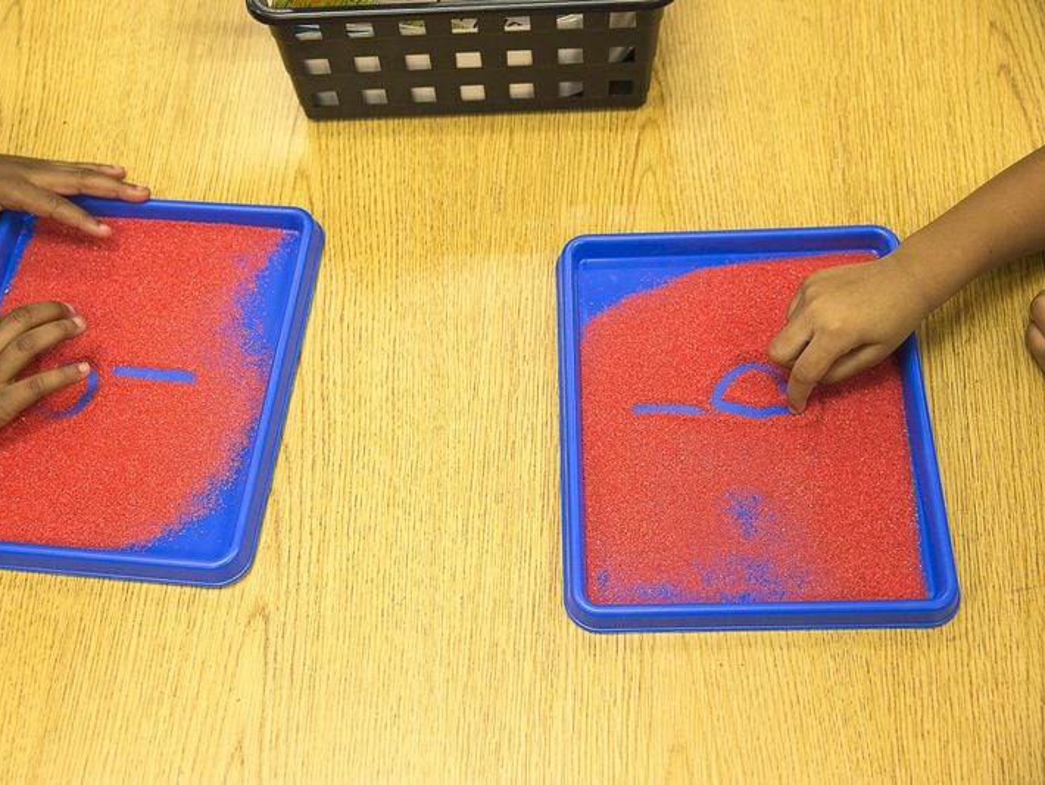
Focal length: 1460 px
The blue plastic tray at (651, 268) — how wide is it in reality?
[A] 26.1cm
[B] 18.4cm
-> [A]
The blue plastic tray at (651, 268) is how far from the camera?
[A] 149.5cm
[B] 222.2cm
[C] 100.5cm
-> [C]
